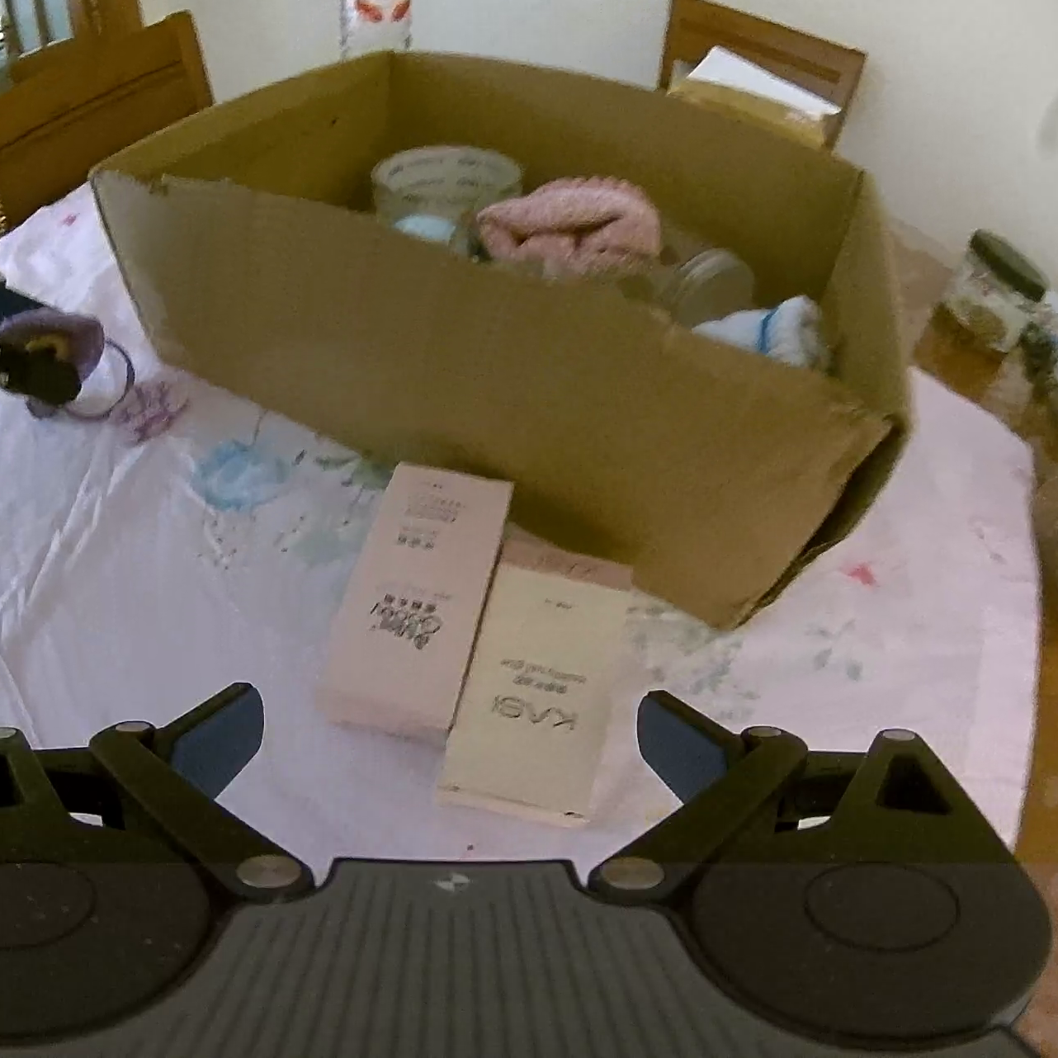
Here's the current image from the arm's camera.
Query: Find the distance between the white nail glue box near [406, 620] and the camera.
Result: Approximately 16.5 centimeters.
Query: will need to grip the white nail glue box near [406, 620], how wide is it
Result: The white nail glue box near [406, 620]: about 3.8 centimeters.
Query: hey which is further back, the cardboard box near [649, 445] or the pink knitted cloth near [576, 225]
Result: I think the pink knitted cloth.
